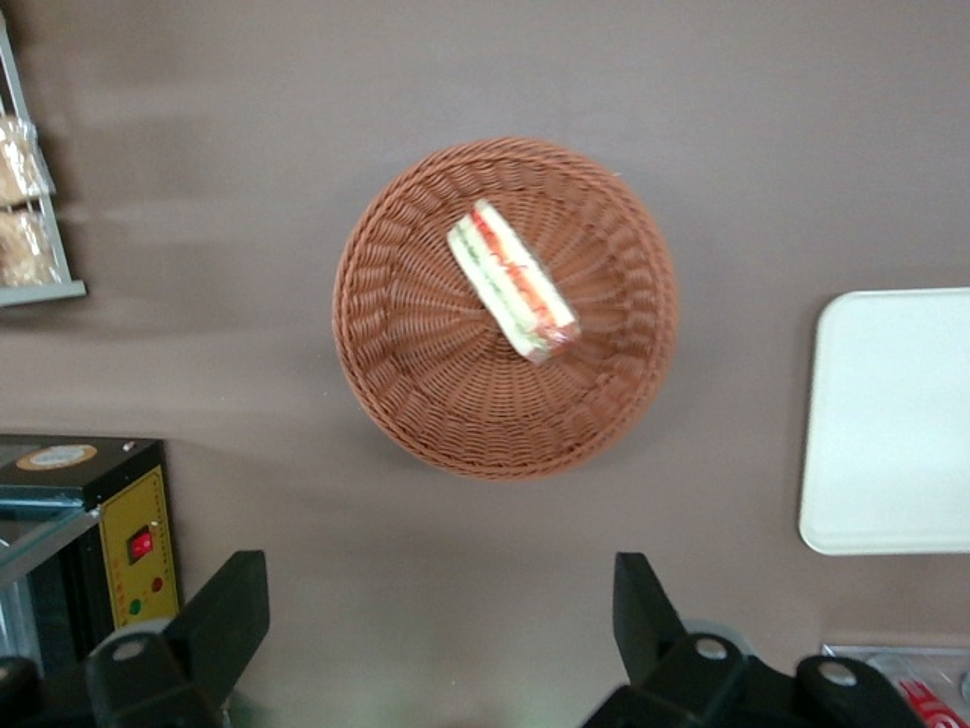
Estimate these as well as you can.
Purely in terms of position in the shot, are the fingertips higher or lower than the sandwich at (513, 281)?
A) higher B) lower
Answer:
B) lower
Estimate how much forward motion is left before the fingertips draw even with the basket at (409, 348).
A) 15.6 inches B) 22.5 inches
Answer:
A) 15.6 inches
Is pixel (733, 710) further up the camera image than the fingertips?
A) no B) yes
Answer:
A) no
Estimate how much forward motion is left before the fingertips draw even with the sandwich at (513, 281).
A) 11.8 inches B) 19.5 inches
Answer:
A) 11.8 inches
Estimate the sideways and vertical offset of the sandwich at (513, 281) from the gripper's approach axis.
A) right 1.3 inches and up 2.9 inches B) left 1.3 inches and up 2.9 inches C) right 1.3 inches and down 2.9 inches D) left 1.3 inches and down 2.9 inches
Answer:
A) right 1.3 inches and up 2.9 inches
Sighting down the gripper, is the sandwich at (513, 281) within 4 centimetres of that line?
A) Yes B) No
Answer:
B) No
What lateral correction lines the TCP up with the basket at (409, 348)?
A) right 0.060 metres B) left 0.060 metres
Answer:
B) left 0.060 metres
